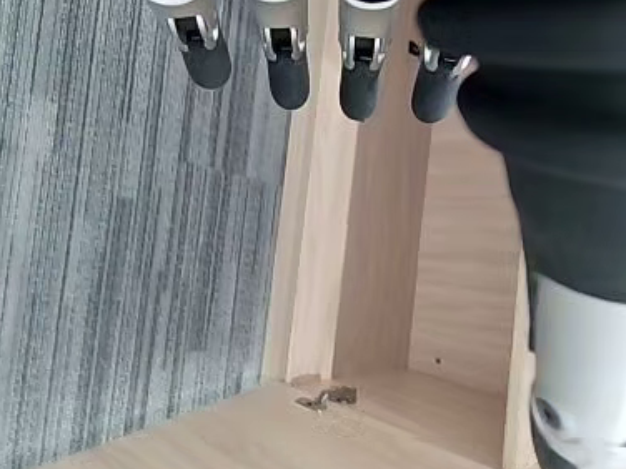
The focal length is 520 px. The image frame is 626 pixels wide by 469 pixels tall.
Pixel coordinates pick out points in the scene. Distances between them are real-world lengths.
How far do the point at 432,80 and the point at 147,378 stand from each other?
69.6 centimetres

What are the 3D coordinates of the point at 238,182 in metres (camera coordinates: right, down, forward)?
(-0.118, -0.084, 0.829)

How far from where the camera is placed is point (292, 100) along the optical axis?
18.6 centimetres

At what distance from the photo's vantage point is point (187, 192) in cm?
76.5

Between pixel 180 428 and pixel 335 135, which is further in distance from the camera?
pixel 335 135

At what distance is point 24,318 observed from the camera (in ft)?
2.062

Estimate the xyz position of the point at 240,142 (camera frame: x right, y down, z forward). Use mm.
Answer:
(-115, -147, 825)

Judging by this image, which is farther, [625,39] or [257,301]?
[257,301]

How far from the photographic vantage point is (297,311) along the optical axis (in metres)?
0.849

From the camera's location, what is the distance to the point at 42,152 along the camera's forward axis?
24.75 inches

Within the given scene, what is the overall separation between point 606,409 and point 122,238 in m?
0.697

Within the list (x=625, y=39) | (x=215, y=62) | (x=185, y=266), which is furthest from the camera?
(x=185, y=266)

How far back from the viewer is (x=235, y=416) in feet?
2.309

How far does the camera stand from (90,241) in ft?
2.214

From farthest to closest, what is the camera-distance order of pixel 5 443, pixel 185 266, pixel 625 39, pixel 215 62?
pixel 185 266
pixel 5 443
pixel 215 62
pixel 625 39

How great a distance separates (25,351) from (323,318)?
0.438 metres

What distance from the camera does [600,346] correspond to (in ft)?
0.223

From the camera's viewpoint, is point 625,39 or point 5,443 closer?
point 625,39

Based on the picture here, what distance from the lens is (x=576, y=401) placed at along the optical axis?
7.5cm

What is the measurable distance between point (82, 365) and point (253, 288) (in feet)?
0.935

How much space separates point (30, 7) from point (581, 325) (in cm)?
70.6

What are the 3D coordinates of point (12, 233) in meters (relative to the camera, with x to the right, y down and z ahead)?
(-0.349, -0.001, 0.614)

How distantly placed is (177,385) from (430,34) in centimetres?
79.1
